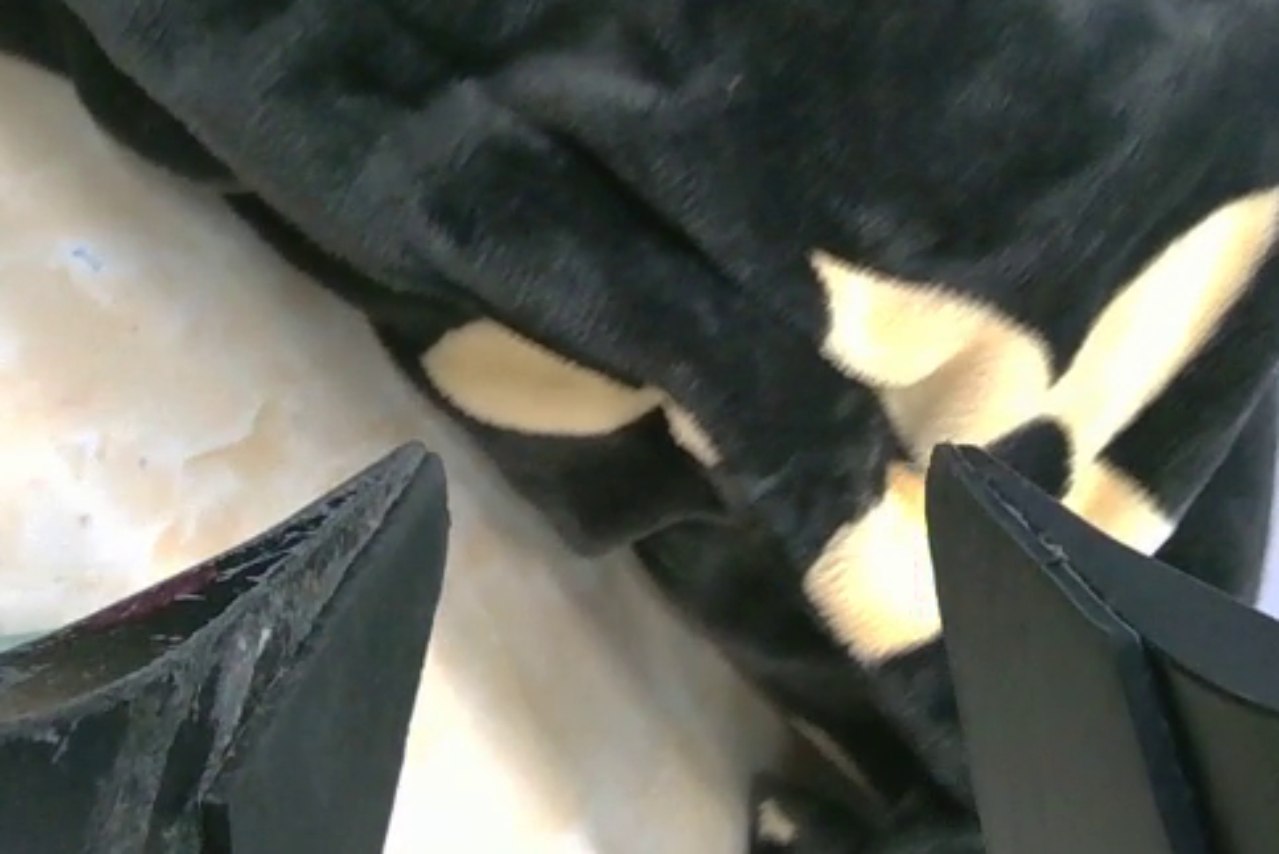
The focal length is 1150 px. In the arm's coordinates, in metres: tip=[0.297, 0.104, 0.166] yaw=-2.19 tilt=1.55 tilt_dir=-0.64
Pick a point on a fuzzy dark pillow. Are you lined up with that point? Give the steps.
Fuzzy dark pillow: pixel (696, 11)
Going straight down, the gripper lands at: (199, 742)
Error right in the picture ≈ -0.005 m (measured in the arm's xy plane; from this camera angle, the point appears right of the landing spot)
Error up in the picture ≈ 0.088 m
Picture right, in the arm's axes = (cos(yaw), sin(yaw)) = (cos(-2.19), sin(-2.19)) = (-0.580, -0.814)
Picture up, in the arm's axes = (-sin(yaw), cos(yaw)) = (0.814, -0.580)
Move = error right · picture right + error up · picture up = -0.005 · (-0.580, -0.814) + 0.088 · (0.814, -0.580) = (0.075, -0.047) m
New position = tip + move = (0.297, 0.104) + (0.075, -0.047) = (0.372, 0.057) m
Length of the move = √(0.075² + (-0.047)²) = 0.089 m
Lined up (within 0.02 m)? 0.089 ≥ 0.02, so no
